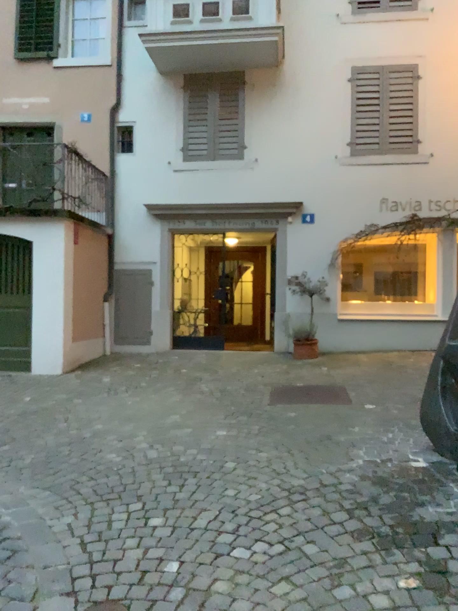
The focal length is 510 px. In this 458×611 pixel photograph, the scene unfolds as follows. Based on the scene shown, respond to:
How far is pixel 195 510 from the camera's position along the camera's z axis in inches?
116

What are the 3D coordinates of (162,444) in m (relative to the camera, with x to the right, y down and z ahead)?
(-0.53, 1.18, 4.14)

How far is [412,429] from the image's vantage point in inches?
159

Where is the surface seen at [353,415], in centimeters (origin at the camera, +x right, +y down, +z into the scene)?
(112, 105, 458)

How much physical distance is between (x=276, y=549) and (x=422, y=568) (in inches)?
26.0

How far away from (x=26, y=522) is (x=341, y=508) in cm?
179

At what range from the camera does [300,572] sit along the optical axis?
7.47 feet

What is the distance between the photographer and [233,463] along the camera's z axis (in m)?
3.63

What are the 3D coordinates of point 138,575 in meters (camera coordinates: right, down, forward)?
(-0.42, 1.28, 2.37)

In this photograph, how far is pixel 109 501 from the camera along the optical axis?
3.15m

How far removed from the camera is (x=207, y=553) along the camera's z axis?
2.49 metres

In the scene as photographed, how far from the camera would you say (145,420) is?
481 cm

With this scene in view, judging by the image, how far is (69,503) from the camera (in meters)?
3.15

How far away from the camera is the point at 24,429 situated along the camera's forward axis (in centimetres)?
461
